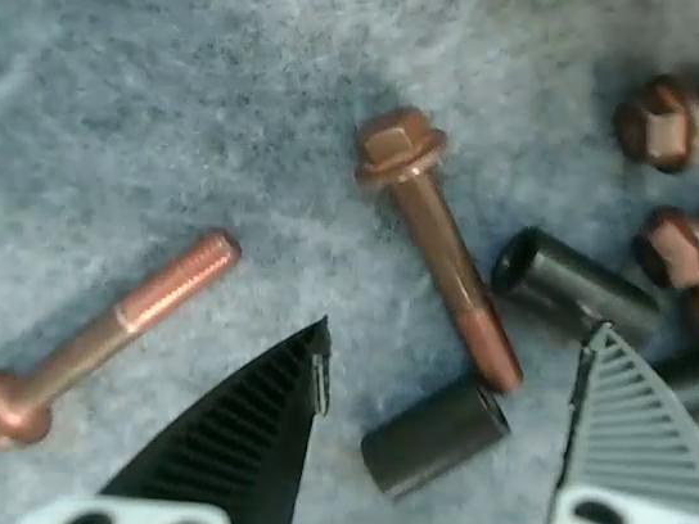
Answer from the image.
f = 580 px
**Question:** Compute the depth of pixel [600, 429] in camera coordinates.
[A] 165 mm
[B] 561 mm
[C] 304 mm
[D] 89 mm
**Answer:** [D] 89 mm

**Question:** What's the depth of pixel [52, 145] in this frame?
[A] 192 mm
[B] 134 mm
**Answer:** [B] 134 mm

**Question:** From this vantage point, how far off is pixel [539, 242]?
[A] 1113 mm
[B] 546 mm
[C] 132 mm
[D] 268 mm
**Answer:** [C] 132 mm

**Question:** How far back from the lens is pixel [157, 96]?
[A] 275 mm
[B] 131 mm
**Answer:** [B] 131 mm

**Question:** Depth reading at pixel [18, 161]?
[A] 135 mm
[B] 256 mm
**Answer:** [A] 135 mm

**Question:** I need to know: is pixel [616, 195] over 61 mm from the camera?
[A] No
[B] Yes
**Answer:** [B] Yes

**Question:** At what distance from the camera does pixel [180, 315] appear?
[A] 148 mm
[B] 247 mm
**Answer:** [A] 148 mm

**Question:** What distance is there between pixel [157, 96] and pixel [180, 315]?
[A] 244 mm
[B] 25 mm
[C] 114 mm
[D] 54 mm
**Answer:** [D] 54 mm

